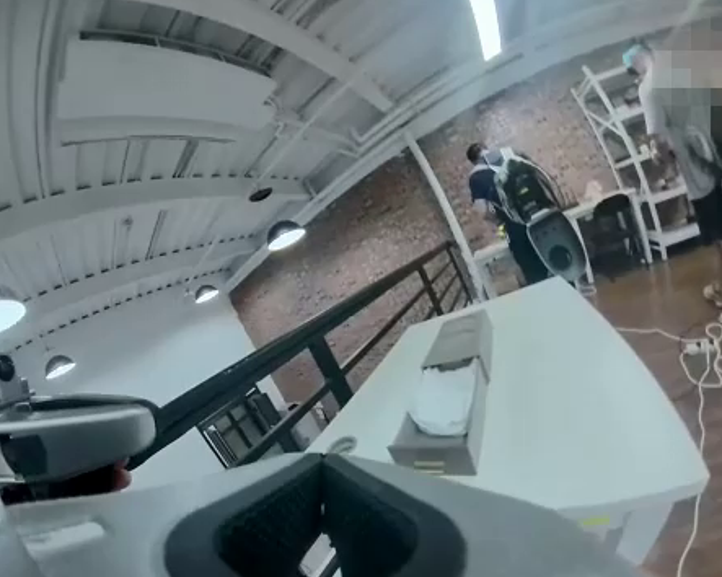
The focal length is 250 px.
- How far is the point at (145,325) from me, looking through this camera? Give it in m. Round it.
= 3.45
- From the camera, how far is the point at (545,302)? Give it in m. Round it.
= 0.60
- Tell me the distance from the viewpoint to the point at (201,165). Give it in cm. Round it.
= 215
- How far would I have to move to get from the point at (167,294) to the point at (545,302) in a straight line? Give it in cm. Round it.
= 542
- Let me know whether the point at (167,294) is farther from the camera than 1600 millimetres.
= Yes.
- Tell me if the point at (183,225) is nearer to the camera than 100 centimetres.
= No.
